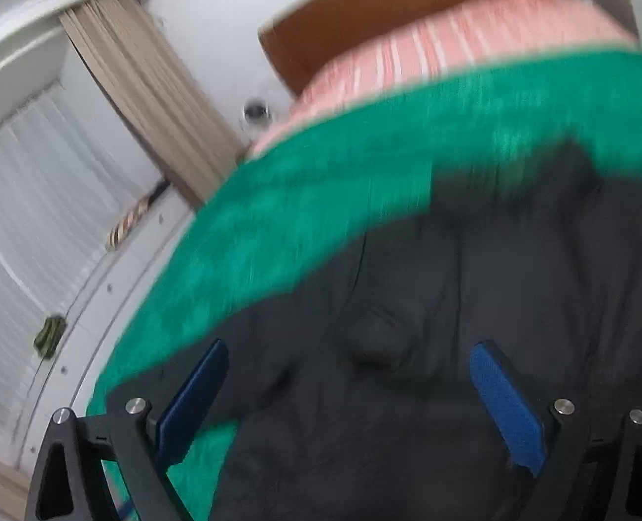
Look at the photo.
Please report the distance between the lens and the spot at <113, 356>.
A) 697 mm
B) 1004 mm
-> A) 697 mm
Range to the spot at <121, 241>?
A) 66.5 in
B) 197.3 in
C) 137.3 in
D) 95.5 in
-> A) 66.5 in
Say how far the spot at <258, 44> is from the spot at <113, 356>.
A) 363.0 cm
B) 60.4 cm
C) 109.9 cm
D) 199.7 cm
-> D) 199.7 cm
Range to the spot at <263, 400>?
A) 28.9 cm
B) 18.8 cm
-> A) 28.9 cm
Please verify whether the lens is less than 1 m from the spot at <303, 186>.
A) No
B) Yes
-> B) Yes
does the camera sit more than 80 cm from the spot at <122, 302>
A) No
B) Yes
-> B) Yes
